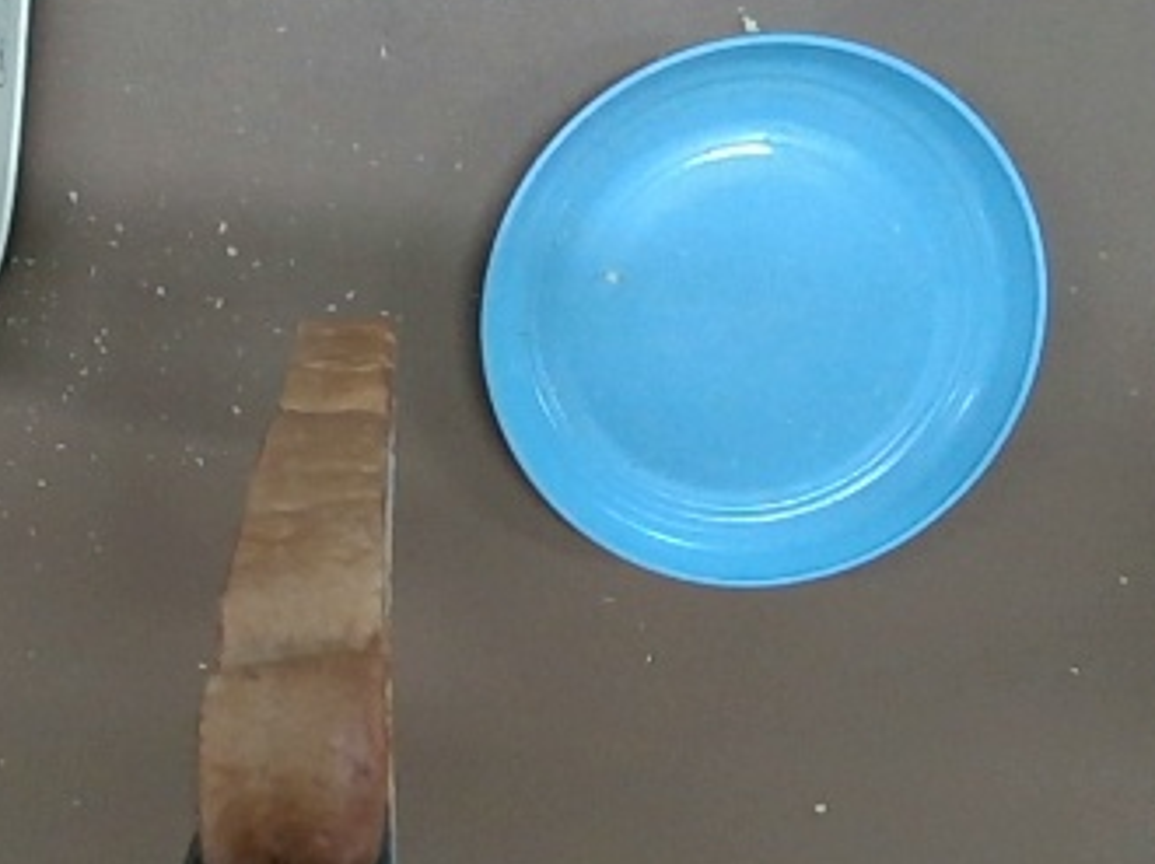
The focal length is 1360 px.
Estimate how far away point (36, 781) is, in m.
0.54
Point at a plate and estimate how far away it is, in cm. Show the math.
Location: (768, 271)
Endpoints: (484, 311), (1044, 311)
Apparent span = 1044 - 484 = 560 px
Actual span ~ 19.8 cm
Distance from the camera = focal length * actual span / apparent span = 1360 * 19.8 / 560 = 48.1 cm
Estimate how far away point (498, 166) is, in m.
0.49
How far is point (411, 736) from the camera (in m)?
0.54
